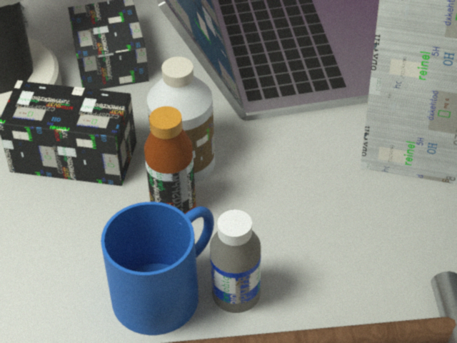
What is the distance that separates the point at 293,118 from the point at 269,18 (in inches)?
6.19

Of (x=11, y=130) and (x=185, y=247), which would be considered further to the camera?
(x=11, y=130)

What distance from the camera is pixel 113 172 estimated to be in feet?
3.430

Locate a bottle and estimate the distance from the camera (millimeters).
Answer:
(170, 161), 956 millimeters

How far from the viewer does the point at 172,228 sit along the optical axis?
93.9cm

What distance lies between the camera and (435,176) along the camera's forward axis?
105.1 centimetres

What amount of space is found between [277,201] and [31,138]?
0.838 ft

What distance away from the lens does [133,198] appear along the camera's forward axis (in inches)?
41.31

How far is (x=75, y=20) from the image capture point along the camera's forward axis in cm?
116.1

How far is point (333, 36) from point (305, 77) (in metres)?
0.080

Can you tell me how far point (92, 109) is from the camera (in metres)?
1.032

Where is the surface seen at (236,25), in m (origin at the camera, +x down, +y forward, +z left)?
(-0.172, 1.210, -0.010)

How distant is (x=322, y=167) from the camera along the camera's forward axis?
107.3 centimetres

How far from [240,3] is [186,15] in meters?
0.208

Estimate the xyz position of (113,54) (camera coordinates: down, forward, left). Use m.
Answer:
(-0.128, 1.125, 0.127)

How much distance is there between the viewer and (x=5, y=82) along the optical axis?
1097 millimetres

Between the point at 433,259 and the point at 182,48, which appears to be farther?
the point at 182,48

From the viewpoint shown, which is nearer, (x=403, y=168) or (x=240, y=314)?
(x=240, y=314)
